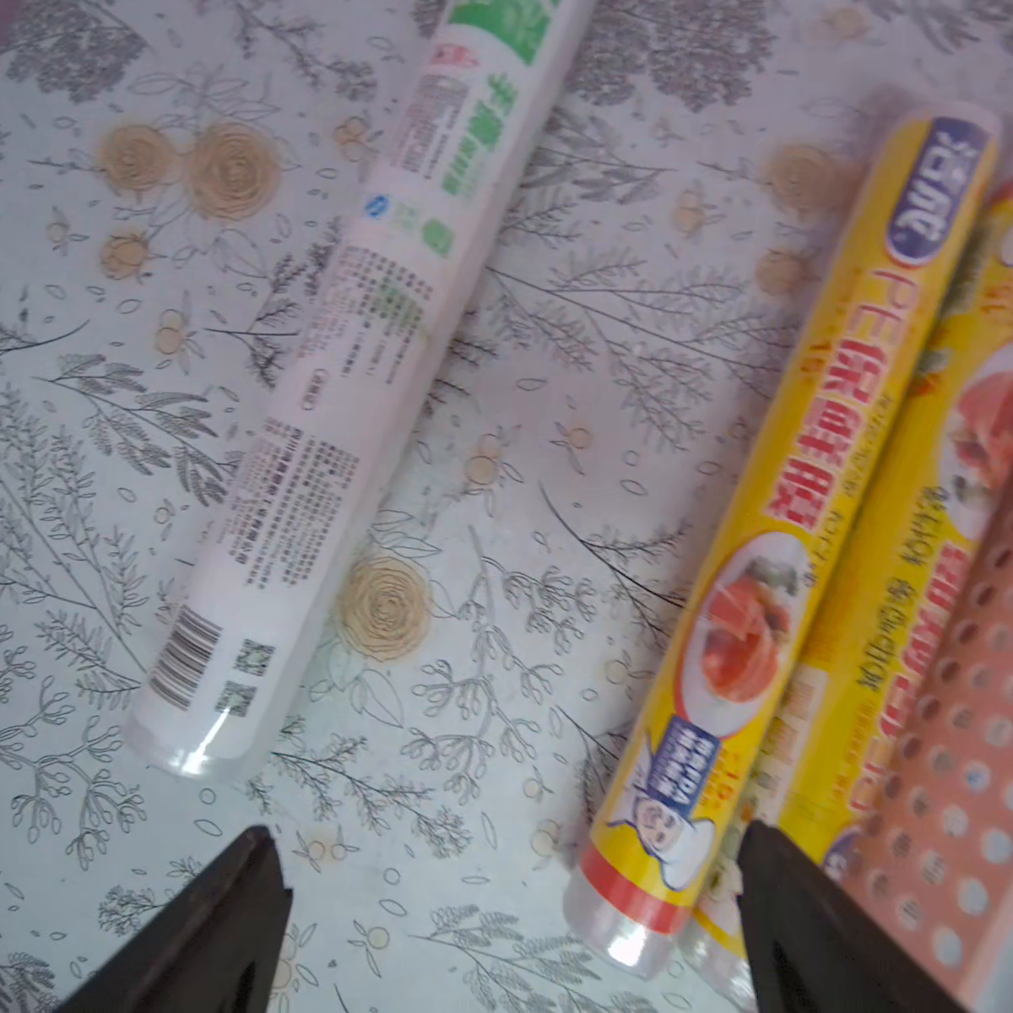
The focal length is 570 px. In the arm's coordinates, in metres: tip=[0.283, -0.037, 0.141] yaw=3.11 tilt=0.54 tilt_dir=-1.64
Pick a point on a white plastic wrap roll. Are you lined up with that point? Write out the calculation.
White plastic wrap roll: pixel (417, 241)
Spot straight below the gripper: (513, 688)
Error right in the image ≈ -0.032 m
Error up in the image ≈ 0.143 m
Image right, in the arm's axes = (cos(yaw), sin(yaw)) = (cos(3.11), sin(3.11)) = (-1.000, 0.032)
Image up, in the arm's axes = (-sin(yaw), cos(yaw)) = (-0.032, -1.000)
Move = error right × image right + error up × image up = -0.032 × (-1.000, 0.032) + 0.143 × (-0.032, -1.000) = (0.027, -0.144) m
Goal = tip + move = (0.283, -0.037) + (0.027, -0.144) = (0.310, -0.181) m
Distance to move = √(0.027² + (-0.144)²) = 0.147 m
Lined up (within 0.02 m)? 0.147 ≥ 0.02, so no
